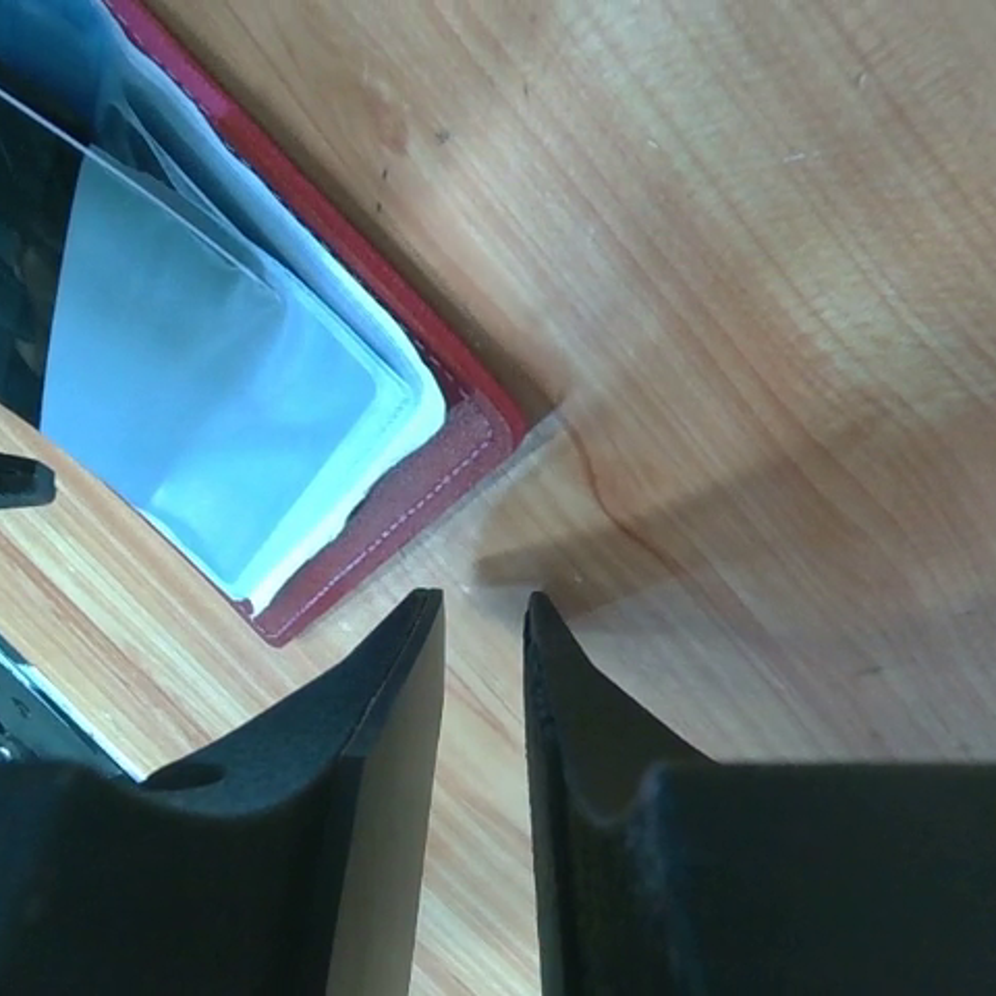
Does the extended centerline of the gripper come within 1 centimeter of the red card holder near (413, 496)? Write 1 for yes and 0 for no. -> 0
